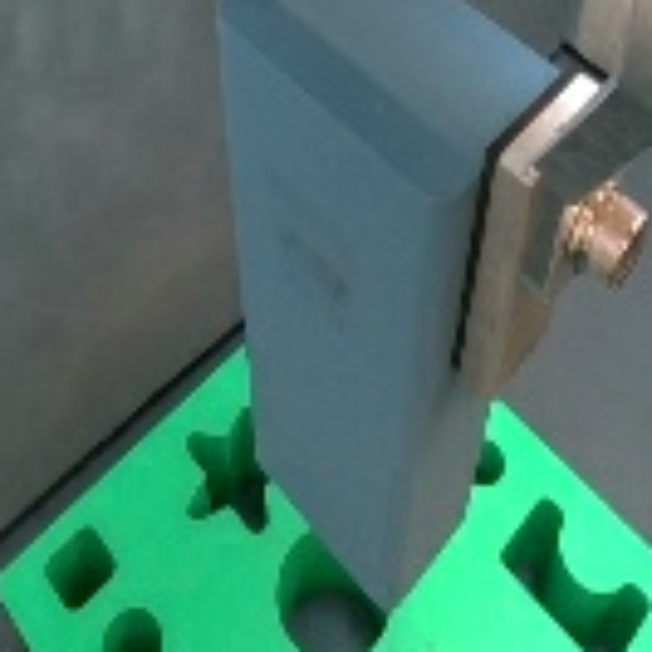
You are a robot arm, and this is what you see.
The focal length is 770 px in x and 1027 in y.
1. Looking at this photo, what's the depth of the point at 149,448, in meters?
0.379
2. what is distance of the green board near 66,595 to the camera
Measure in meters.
0.367
